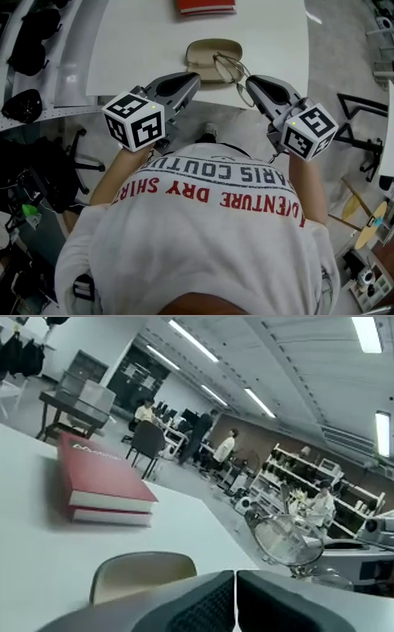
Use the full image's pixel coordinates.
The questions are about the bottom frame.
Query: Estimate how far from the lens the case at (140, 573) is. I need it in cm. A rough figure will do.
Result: 24 centimetres
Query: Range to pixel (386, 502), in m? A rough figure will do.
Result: 2.53 metres
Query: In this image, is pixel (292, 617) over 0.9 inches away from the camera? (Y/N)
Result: Y
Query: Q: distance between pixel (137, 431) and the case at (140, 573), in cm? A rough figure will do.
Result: 234 centimetres
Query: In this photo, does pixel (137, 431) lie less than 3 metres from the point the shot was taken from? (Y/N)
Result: Y
